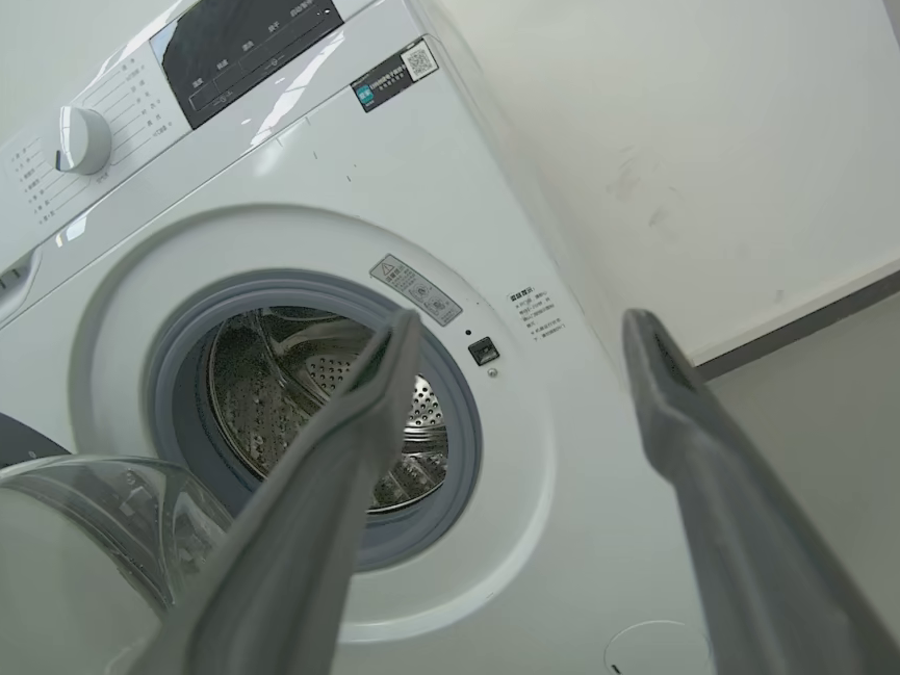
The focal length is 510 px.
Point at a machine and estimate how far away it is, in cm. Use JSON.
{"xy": [322, 187], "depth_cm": 41.7}
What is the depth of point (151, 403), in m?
0.52
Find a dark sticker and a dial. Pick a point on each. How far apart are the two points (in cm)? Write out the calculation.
Dark sticker: pixel (393, 72), depth ≈ 38.8 cm
Dial: pixel (82, 138), depth ≈ 41.1 cm
Difference in the image plane ≈ 26.5 cm
Depth difference = 41.1 − 38.8 = 2.3 cm
Straight-line distance = √(difference in the image plane² + depth difference²) = √(26.5² + 2.3²) = 26.6 cm
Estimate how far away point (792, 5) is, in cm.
89.0
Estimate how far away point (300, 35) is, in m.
0.39
